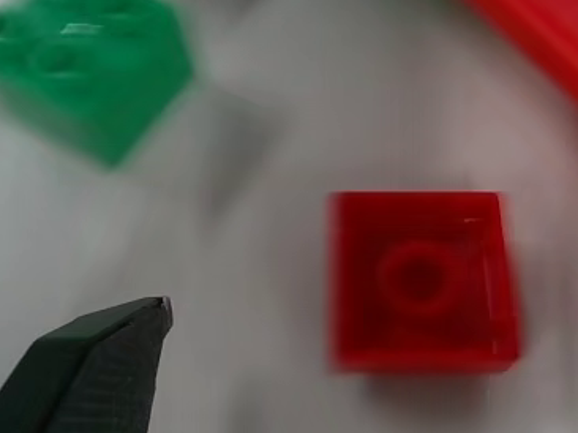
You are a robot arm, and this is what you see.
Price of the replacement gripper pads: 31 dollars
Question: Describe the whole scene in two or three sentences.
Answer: A hollow red toy brick lies with its open underside facing the camera on a light grey surface, and a green studded brick sits at the upper left. Part of another red object shows in the top right corner, and a dark gripper finger reaches in from the lower left. The picture is blurred, with soft shadows around the bricks.

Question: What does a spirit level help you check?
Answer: It helps you check whether a surface is level or upright.

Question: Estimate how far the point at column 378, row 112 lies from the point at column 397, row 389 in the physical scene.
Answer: Around 6.2cm.

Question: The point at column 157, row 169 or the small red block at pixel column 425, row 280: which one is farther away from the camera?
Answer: The farther one is the point at column 157, row 169.

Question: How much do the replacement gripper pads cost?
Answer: 31 dollars

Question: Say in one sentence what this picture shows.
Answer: A blurry close view of a red toy brick and a green toy brick on a pale surface, with a dark gripper finger at the lower left.

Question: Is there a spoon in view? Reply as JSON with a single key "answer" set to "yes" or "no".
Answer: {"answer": "no"}

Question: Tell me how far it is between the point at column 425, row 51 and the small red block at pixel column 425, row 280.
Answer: I get 6.0cm.

